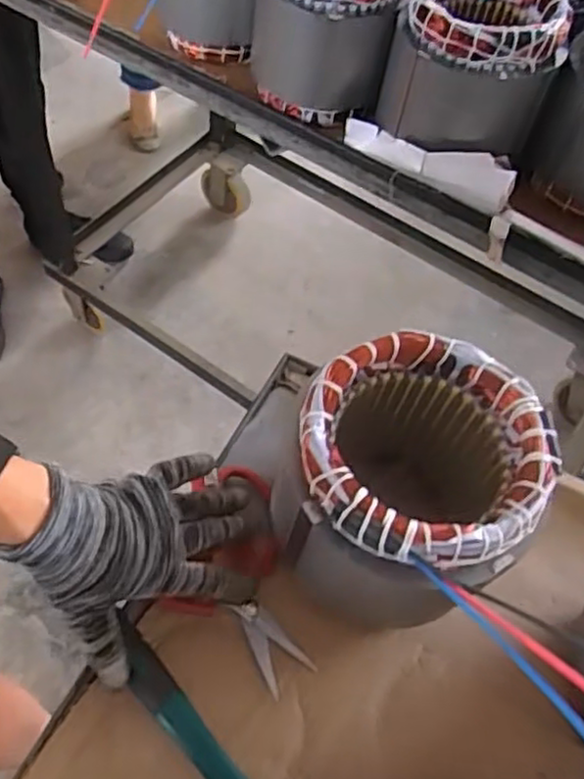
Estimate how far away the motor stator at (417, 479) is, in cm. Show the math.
Edges: (417, 331), (417, 625)
Actual size ≈ 19.1 cm
Size in pixels = 625 - 331 = 294 px
Focal length ≈ 680 px
Depth = focal length * actual size / size in pixels = 680 * 19.1 / 294 = 44.2 cm
